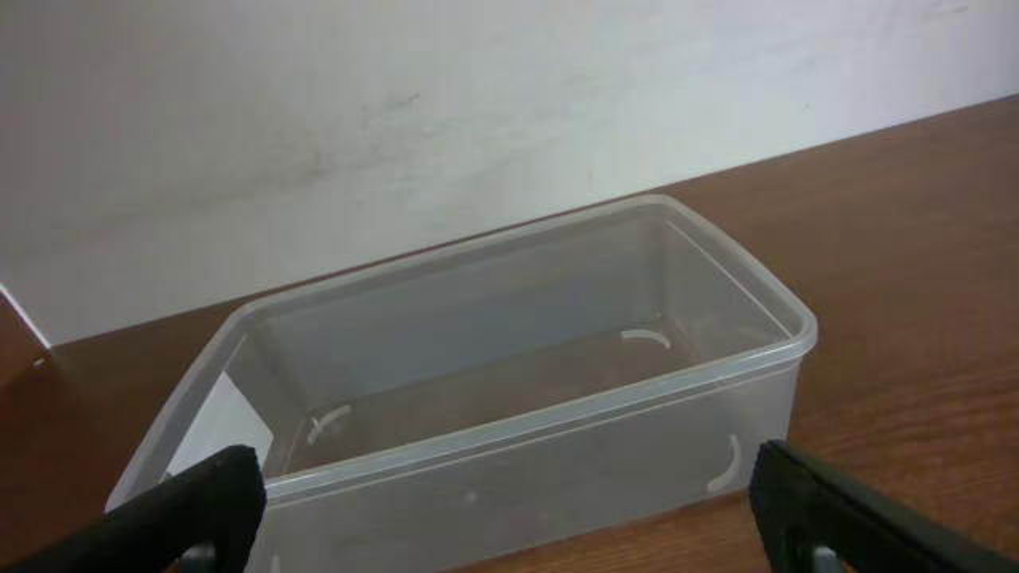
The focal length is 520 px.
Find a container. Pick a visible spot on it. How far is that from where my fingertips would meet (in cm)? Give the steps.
Where the fingertips would meet: pixel (507, 470), depth ≈ 9.5 cm
Container: pixel (518, 389), depth ≈ 37.5 cm
Forward = object depth - fingertip depth = 37.5 - 9.5 = 28.0 cm
Right of the fingertips ≈ 0.5 cm
Down from the fingertips ≈ 4.0 cm
Distance = √(forward² + right² + down²) = √(28.0² + 0.5² + 4.0²) = 28.3 cm
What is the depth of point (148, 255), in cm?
60.3
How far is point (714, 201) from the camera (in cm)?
56.5
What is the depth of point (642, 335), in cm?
39.3
